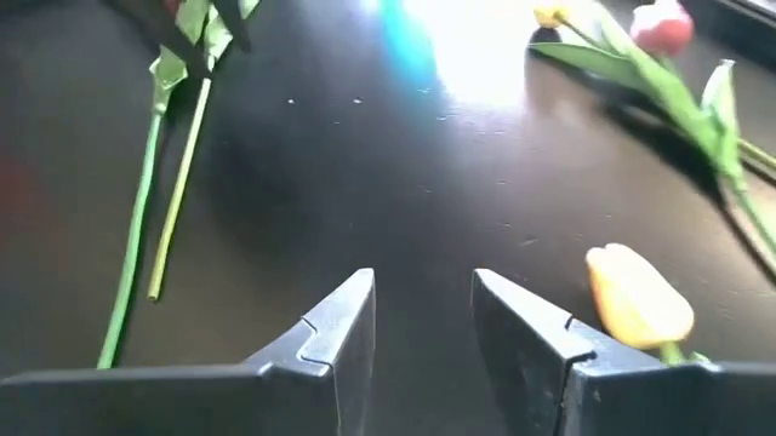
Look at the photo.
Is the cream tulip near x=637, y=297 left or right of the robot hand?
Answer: right
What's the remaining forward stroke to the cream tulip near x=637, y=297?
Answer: 4.3 cm
